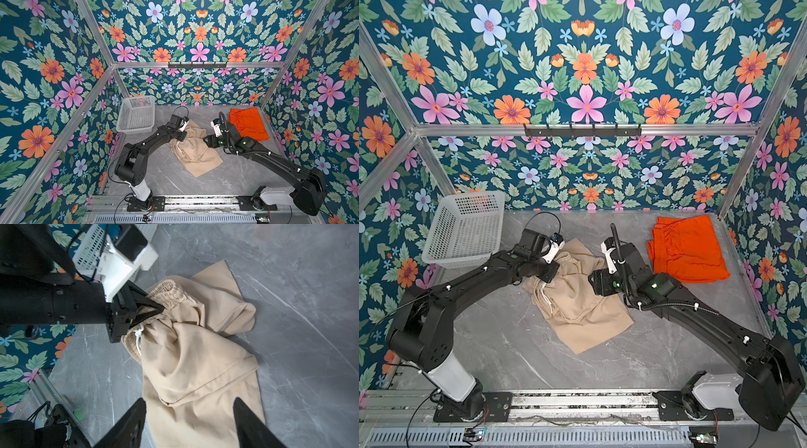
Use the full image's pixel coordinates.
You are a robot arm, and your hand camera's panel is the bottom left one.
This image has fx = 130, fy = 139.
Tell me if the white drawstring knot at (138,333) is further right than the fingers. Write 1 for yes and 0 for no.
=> 0
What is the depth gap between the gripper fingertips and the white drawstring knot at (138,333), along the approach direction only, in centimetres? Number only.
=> 17.2
